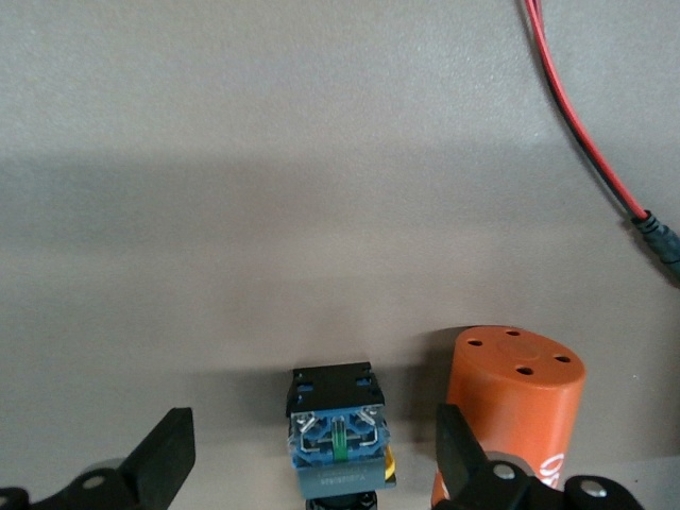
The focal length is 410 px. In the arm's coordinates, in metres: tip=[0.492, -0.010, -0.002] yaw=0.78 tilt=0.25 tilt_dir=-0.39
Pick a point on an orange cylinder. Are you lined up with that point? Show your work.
Orange cylinder: at (515, 383)
Where the gripper would land: (317, 415)
Gap right in the picture ≈ 0.064 m
Gap up in the picture ≈ 0.029 m
Picture right, in the arm's axes = (cos(yaw), sin(yaw)) = (cos(0.78), sin(0.78)) = (0.711, 0.703)
Picture up, in the arm's axes = (-sin(yaw), cos(yaw)) = (-0.703, 0.711)
Move = gap right × picture right + gap up × picture up = 0.064 × (0.711, 0.703) + 0.029 × (-0.703, 0.711) = (0.025, 0.066) m
Goal = tip + move = (0.492, -0.010) + (0.025, 0.066) = (0.517, 0.056) m
Distance to move = √(0.025² + 0.066²) = 0.071 m
Lined up (within 0.02 m)? 0.071 ≥ 0.02, so no
